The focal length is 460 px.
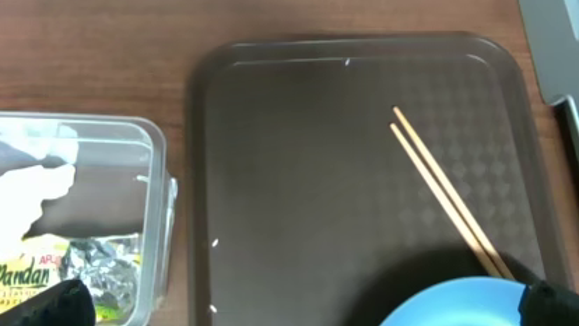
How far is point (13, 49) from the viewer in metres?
0.40

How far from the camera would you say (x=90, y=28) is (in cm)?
40.9

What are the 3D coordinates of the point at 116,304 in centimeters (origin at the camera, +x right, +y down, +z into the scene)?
(-11.4, 9.4, 31.1)

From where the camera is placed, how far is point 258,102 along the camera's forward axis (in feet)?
1.29

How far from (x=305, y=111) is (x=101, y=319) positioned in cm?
22.0

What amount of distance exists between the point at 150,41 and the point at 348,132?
0.639ft

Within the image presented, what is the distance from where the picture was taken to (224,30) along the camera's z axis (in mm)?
414

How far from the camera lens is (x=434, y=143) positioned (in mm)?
392

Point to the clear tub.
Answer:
(147, 144)

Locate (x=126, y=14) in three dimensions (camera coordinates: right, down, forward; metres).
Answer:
(-0.148, -0.135, 0.414)

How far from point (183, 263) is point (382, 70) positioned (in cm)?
23.7

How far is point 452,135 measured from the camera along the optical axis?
39.5cm

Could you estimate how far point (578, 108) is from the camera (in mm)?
369

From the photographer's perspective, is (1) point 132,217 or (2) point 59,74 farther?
(2) point 59,74

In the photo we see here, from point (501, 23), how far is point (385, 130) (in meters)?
0.17

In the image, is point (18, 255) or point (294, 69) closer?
point (18, 255)

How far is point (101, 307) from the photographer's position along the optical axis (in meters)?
0.30

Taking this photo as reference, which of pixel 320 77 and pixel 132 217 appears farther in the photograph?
pixel 320 77

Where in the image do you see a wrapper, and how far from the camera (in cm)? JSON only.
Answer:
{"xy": [14, 284], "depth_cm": 34.1}
